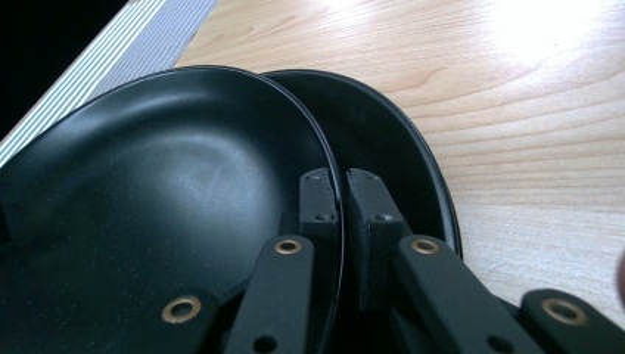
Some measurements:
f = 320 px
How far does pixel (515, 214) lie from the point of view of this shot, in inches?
4.9 inches.
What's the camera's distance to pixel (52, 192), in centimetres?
18.7 centimetres.
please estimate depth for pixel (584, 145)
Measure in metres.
0.128 metres.
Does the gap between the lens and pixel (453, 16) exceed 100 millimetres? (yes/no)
Yes.
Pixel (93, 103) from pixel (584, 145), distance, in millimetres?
252 millimetres.
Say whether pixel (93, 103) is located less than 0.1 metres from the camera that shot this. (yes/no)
No.
